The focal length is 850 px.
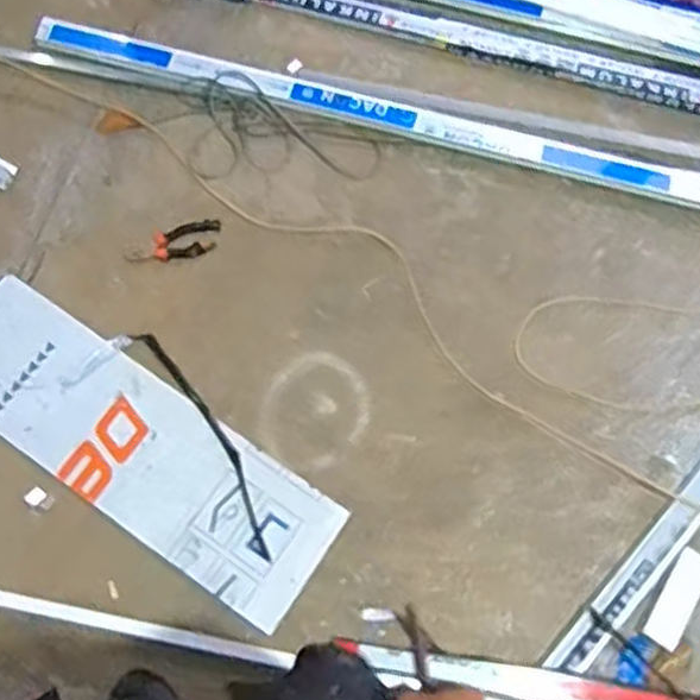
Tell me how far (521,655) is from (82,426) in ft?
2.595

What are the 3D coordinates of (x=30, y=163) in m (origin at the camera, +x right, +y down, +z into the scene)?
(-0.617, -0.360, 1.599)

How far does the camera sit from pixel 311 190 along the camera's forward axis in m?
1.605

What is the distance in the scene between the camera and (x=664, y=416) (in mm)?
1524

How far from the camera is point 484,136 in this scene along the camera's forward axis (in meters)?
1.695

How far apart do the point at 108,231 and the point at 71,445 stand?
0.414 m

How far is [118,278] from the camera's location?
59.32 inches

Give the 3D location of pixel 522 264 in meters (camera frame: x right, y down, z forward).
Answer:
(0.322, -0.162, 1.624)

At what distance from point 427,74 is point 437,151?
182 millimetres

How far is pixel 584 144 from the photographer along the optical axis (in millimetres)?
1697

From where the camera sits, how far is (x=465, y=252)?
5.334 feet

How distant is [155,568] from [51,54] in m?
1.043

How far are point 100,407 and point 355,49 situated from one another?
90.4 centimetres

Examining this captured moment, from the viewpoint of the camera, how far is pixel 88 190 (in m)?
1.593

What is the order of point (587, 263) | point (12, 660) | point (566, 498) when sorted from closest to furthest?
1. point (12, 660)
2. point (566, 498)
3. point (587, 263)

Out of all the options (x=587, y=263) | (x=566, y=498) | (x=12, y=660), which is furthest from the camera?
(x=587, y=263)

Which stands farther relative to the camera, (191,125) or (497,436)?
(191,125)

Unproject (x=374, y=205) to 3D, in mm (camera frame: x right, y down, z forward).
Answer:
(46, -278, 1631)

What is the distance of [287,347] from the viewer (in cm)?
148.8

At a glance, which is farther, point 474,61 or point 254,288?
point 474,61

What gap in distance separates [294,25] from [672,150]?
80.1cm

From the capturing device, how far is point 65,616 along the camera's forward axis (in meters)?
1.322

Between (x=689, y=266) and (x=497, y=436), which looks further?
(x=689, y=266)
